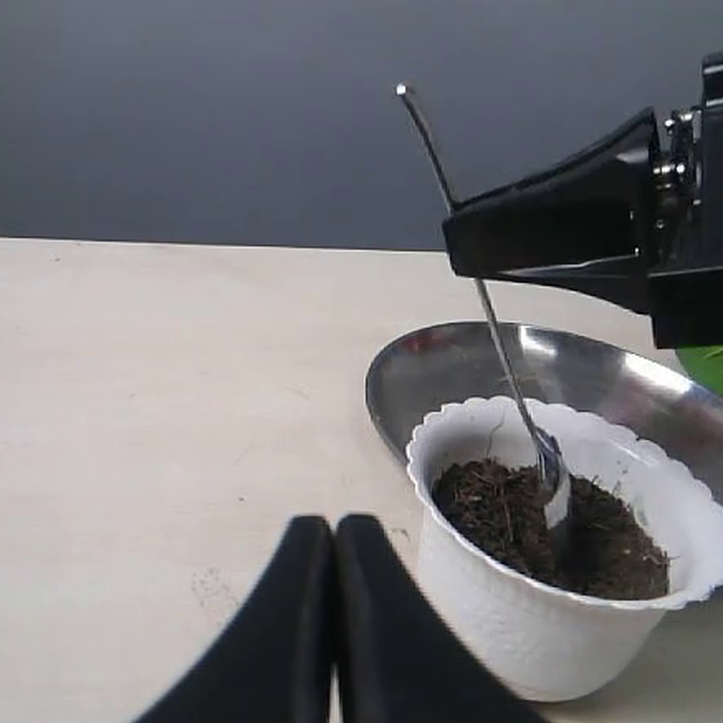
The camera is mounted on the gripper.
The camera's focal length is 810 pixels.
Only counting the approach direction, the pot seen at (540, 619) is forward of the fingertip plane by 14.7 cm.
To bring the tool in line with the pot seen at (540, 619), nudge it right.
